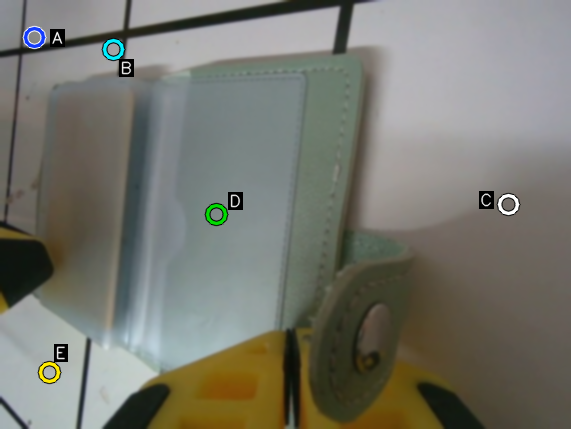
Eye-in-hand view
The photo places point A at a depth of 18.8 cm.
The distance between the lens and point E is 17.3 cm.
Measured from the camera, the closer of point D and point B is point D.
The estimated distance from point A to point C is 23.4 cm.
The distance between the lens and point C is 7.2 cm.
